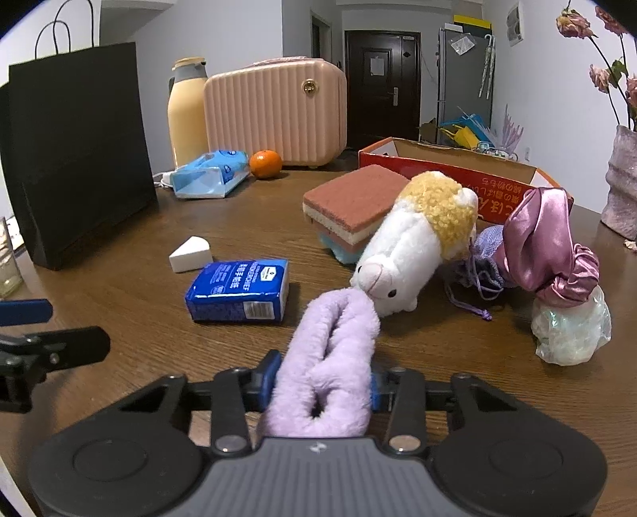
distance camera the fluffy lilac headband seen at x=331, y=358 4.4 inches
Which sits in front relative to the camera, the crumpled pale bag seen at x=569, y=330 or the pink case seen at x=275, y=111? The crumpled pale bag
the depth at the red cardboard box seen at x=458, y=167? 13.7 inches
